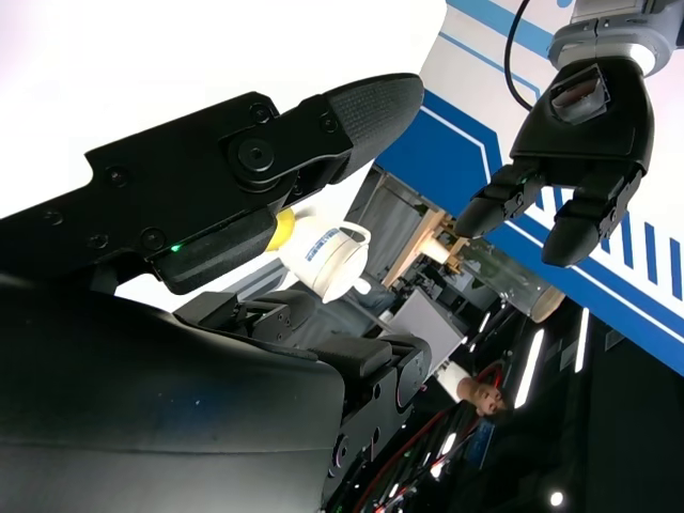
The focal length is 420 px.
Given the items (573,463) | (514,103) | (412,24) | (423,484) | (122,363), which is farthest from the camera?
(423,484)

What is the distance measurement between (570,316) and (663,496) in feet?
7.61

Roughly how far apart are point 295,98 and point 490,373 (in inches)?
205.93

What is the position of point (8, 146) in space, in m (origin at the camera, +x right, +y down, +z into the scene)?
(-0.167, -0.056, 0.207)

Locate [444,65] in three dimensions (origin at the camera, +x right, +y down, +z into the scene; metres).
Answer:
(0.273, -0.534, 1.154)

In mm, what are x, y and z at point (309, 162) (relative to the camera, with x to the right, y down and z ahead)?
(-7, -19, 84)

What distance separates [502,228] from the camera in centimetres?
122.7

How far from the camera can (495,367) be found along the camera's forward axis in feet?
16.60

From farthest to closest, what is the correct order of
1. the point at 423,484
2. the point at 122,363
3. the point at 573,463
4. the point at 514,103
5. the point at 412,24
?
the point at 423,484 → the point at 573,463 → the point at 514,103 → the point at 412,24 → the point at 122,363

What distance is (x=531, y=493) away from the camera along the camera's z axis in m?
3.32

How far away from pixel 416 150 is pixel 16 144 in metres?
1.21

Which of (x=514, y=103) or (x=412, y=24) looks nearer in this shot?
(x=412, y=24)

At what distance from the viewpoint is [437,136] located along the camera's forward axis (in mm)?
1251

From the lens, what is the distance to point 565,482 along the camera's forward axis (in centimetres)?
313.0

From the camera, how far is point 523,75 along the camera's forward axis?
3.493 feet

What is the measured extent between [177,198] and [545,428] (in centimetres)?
433.3

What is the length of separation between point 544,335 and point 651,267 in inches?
163.18

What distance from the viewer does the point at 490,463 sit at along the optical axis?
3.94m

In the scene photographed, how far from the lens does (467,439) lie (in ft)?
14.40

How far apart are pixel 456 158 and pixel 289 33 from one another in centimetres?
98.8

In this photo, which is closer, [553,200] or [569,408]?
[553,200]

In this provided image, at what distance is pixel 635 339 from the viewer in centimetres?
111.1
